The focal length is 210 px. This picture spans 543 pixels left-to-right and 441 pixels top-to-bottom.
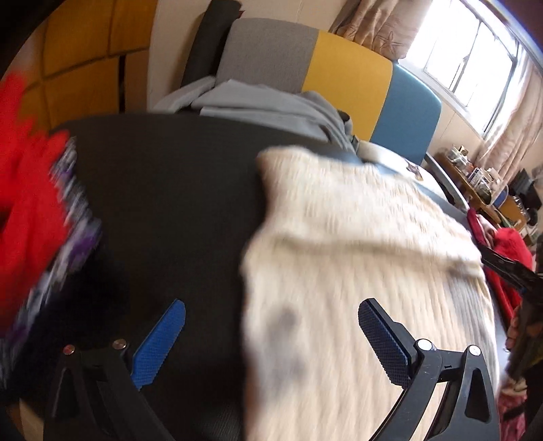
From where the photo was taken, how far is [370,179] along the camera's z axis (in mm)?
306

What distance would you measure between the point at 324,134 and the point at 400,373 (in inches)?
28.82

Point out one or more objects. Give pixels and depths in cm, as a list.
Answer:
- cream knit (356, 254): 21.0 cm

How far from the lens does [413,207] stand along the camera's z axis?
0.285 meters

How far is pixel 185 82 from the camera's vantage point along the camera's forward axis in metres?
0.773

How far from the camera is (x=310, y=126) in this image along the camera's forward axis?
0.618 m

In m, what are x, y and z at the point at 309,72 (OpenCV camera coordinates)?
(0.164, -0.706, 0.686)

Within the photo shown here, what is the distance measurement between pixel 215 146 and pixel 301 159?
144 mm

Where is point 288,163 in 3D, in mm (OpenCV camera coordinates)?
(23, -93, 252)

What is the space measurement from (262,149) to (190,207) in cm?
17.8

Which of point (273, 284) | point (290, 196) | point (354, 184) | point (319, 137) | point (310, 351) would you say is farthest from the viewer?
point (319, 137)

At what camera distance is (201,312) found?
0.501 feet

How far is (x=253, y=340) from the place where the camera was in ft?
0.470

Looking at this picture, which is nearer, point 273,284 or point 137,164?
point 273,284

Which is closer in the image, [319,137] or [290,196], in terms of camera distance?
[290,196]

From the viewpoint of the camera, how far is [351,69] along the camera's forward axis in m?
0.656

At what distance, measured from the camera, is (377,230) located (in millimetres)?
222
